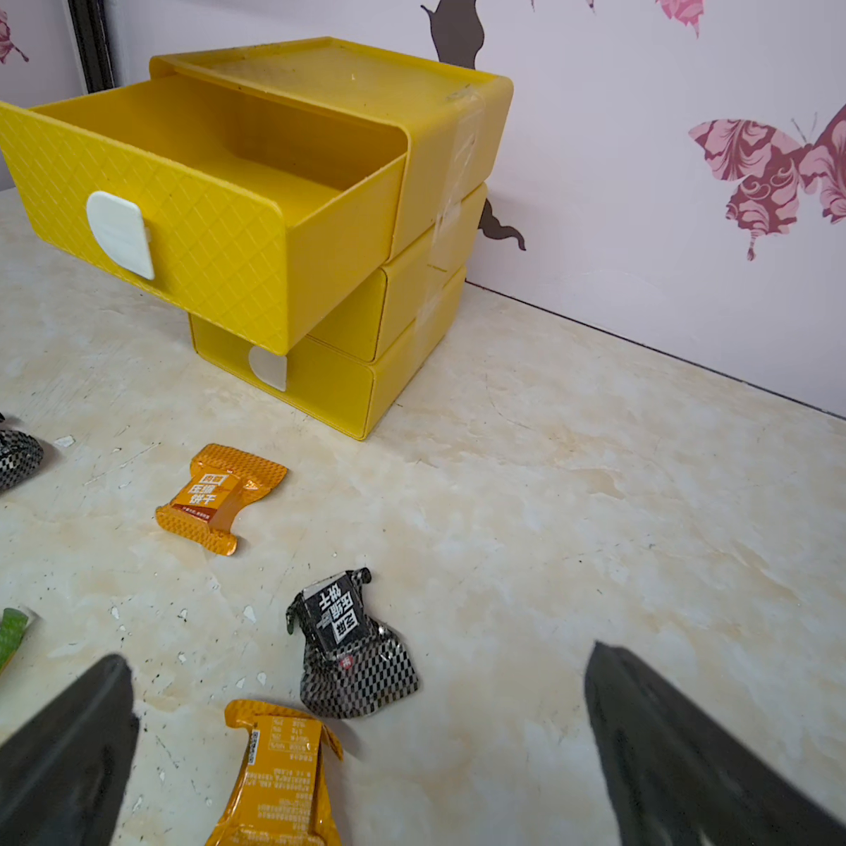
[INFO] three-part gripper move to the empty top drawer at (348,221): 0.9 cm to the left, 6.1 cm up and 17.6 cm forward
